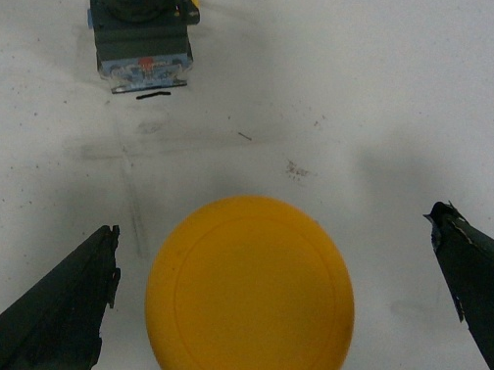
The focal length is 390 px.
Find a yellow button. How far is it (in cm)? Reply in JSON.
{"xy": [249, 291], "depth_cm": 6.9}
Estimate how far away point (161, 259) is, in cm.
7.3
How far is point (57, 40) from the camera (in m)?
0.17
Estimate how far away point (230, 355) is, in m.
0.07
